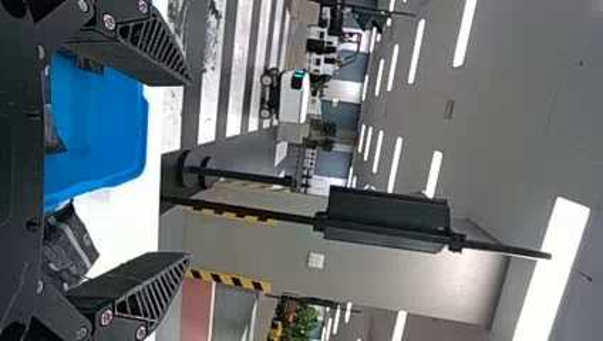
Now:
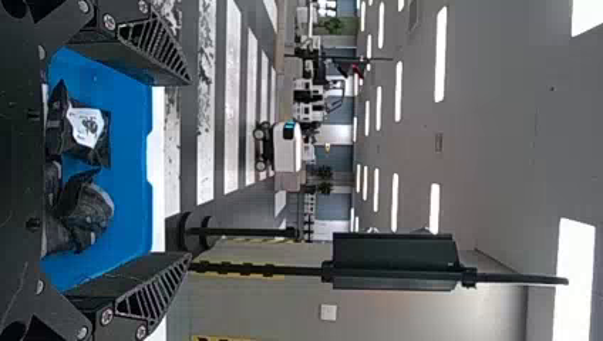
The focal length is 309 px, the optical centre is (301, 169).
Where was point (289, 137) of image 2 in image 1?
[297, 86]
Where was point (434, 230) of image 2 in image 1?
[430, 195]
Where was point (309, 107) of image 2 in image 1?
[321, 58]
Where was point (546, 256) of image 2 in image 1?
[535, 231]
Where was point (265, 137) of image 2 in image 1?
[272, 83]
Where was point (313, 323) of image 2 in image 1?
[300, 269]
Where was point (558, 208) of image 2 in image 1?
[557, 187]
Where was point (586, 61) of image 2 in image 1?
out of view
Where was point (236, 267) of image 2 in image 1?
[232, 208]
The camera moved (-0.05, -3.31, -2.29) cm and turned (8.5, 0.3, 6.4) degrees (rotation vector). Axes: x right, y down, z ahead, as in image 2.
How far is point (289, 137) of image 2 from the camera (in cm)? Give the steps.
Same point in image 1: (297, 86)
Lens distortion: small
Corrected for the turn = (297, 86) rotated by (-8.5, -0.3, -6.4) degrees = (289, 135)
Shift in y = 135 - 137 = -2 px, too small to triangulate
Estimated depth: about 474.8 cm
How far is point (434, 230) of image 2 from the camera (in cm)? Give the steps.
Same point in image 1: (430, 195)
Lens distortion: small
Corrected for the turn = (430, 195) rotated by (-8.5, -0.3, -6.4) degrees = (435, 227)
Shift in y = 227 - 230 = -3 px, too small to triangulate
Estimated depth: about 434.9 cm
